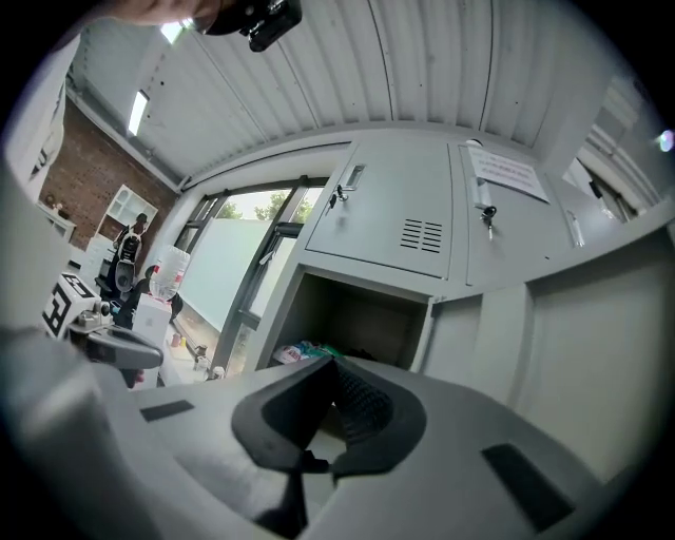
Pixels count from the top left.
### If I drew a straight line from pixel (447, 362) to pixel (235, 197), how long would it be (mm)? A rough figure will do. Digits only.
2723

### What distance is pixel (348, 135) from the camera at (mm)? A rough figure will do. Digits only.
1100

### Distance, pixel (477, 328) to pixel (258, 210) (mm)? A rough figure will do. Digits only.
1971

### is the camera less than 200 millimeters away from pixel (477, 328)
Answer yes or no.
Yes

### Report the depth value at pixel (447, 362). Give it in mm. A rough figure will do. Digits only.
140

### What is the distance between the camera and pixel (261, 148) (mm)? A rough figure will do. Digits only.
1454

